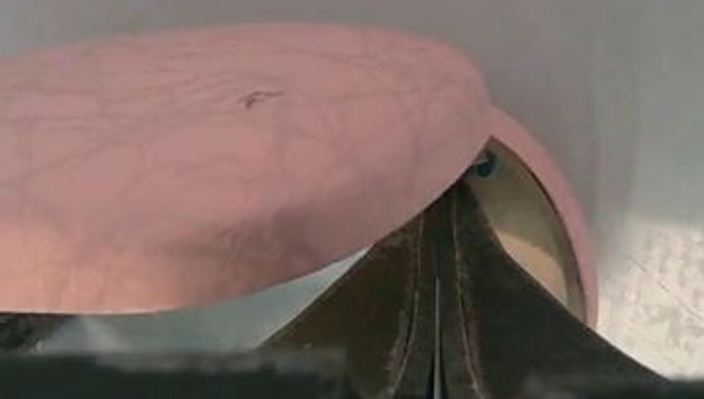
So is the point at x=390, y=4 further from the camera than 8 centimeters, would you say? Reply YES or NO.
YES

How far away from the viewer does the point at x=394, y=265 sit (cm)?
10.4 centimeters

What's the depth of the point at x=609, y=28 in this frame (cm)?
12.6 centimeters

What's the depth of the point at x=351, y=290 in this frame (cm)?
9.7 centimeters

